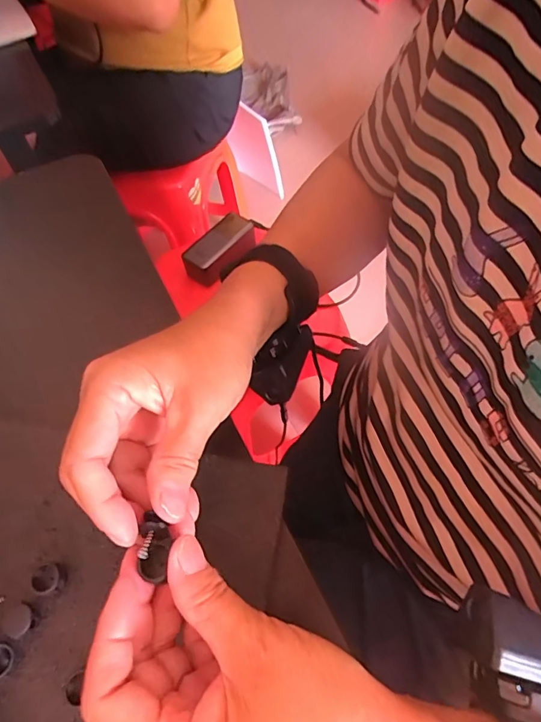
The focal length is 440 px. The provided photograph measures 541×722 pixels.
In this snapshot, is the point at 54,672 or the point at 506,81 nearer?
the point at 506,81

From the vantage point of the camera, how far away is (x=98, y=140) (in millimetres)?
757

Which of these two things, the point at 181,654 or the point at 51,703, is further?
the point at 51,703

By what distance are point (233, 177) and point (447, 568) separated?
1082mm

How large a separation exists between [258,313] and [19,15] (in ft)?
2.04

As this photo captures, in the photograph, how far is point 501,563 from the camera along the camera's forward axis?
0.865 ft

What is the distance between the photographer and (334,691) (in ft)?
0.54

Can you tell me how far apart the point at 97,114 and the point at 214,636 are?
767mm

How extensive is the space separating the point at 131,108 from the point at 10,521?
0.71 meters

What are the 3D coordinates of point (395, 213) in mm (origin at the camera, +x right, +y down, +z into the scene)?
(84, -99, 297)

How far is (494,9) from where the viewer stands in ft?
0.67

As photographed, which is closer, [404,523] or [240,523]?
[240,523]

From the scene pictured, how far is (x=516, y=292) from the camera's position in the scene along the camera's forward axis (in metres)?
0.21

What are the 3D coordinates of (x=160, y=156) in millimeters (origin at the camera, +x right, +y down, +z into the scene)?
(-217, -401, 873)

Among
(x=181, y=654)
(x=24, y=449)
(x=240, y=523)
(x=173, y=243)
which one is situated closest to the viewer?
(x=181, y=654)

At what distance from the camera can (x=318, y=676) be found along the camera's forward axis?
0.17 m

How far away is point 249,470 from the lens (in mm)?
283

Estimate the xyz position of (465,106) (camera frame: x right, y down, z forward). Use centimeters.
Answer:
(10.1, -13.1, 23.0)

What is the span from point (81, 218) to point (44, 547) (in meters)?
0.33

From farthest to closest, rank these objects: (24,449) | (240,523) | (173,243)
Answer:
(173,243), (24,449), (240,523)

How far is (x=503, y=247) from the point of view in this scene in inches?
8.46

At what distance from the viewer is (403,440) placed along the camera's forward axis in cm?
32.4

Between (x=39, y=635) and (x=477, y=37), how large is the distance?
1.258 feet
